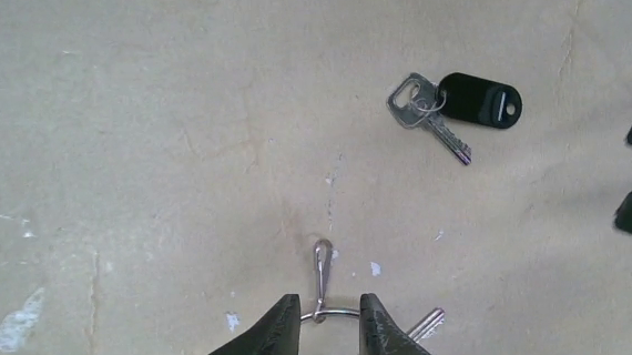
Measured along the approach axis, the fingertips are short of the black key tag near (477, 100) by 11.1 centimetres.
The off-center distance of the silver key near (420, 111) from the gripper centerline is 4.2 centimetres to the right.
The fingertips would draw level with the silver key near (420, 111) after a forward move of 10.4 centimetres.
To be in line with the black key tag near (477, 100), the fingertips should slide 7.1 centimetres to the right.
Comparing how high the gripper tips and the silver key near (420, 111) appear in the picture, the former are lower.
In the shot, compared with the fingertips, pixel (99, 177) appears higher.
